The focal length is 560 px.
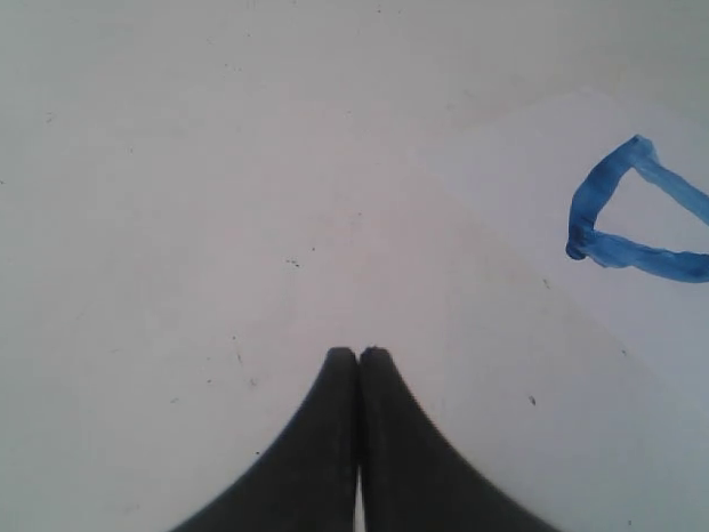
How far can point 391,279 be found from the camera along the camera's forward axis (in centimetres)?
31.0

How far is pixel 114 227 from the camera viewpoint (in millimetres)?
337

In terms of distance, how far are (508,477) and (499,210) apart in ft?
0.546

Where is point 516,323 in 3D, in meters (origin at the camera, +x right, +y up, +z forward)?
(0.083, -0.029, 0.291)

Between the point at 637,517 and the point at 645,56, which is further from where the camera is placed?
the point at 645,56

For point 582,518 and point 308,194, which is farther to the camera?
point 308,194

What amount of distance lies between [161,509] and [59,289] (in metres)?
0.138

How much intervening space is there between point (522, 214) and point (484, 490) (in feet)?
0.969

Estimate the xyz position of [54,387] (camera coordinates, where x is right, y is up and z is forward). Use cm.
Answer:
(-13.9, -5.6, 26.4)

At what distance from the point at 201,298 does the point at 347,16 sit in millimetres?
385

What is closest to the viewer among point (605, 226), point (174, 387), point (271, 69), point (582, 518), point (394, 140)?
point (582, 518)

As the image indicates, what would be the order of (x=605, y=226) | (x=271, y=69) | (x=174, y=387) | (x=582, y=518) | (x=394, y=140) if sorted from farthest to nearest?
(x=271, y=69) > (x=394, y=140) > (x=605, y=226) > (x=174, y=387) > (x=582, y=518)

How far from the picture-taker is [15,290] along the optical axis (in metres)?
0.303

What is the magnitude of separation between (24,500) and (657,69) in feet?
1.742

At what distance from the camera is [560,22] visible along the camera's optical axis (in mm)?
551

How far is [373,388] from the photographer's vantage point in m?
0.097

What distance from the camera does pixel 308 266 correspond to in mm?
316

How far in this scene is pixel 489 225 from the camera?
1.114 feet

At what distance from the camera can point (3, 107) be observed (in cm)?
43.4

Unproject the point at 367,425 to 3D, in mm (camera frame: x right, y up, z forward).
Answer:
(2, -25, 90)

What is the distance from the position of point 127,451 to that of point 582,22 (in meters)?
0.545

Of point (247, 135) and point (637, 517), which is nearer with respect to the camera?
point (637, 517)

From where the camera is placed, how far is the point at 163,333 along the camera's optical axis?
284mm
